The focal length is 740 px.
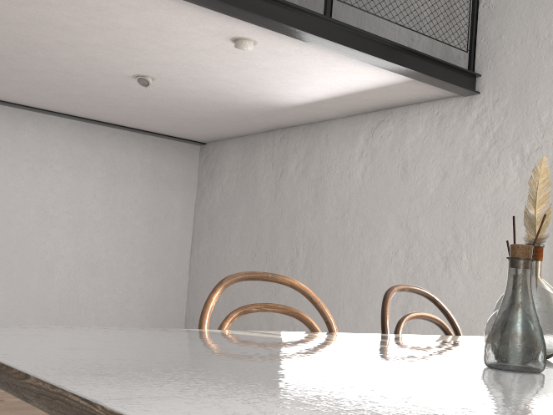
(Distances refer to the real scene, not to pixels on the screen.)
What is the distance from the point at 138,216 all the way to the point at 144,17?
4065mm

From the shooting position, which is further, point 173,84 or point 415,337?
point 173,84

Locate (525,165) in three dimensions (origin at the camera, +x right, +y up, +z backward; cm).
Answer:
(179, 30, -524)

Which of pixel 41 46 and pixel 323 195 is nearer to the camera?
pixel 41 46

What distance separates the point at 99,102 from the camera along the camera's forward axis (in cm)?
716

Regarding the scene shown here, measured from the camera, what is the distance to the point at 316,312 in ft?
22.6

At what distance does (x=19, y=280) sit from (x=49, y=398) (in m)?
7.35

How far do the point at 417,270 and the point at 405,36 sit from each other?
2.03 meters

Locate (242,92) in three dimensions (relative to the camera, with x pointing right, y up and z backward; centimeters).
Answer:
(-29, 97, -630)

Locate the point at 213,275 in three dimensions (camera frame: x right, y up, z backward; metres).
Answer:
(-0.71, -0.78, -8.39)

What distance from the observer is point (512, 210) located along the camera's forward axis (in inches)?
208

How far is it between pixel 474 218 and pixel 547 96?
103 centimetres

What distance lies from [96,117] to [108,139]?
45 centimetres

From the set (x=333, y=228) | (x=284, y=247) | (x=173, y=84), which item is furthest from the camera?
(x=284, y=247)

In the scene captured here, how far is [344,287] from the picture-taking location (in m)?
6.61

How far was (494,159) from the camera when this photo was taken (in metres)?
5.47

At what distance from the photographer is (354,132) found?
677 centimetres

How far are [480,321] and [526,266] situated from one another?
14.3ft

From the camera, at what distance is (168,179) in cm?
872

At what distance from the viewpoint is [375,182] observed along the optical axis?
6.46m

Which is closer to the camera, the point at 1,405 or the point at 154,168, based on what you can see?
the point at 1,405

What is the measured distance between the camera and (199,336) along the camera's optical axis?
1.42 metres

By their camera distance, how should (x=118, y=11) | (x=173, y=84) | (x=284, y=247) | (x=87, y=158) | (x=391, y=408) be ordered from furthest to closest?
(x=87, y=158) → (x=284, y=247) → (x=173, y=84) → (x=118, y=11) → (x=391, y=408)
